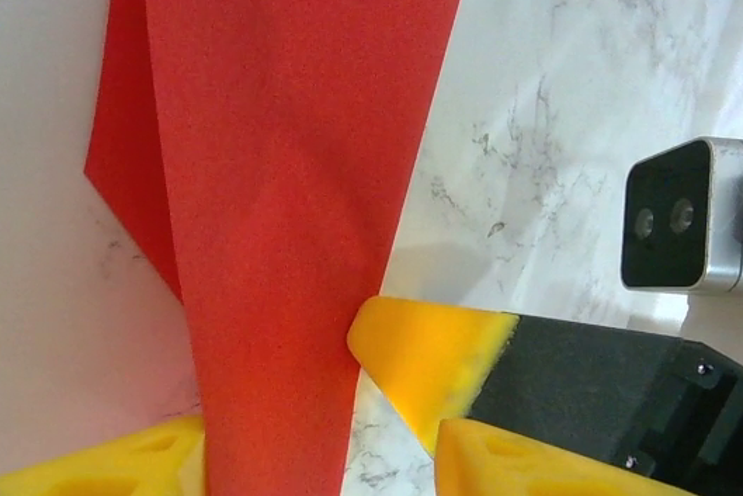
State the distance between the gripper fingertips and the red paper @ 297,51. Measure in inches.

3.1

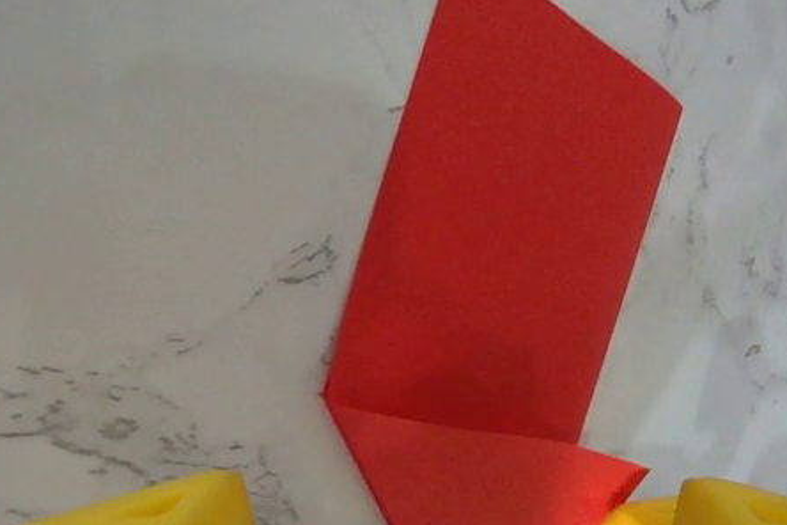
State the distance between the gripper fingertips and the red paper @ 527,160. Measure in inches.

3.9

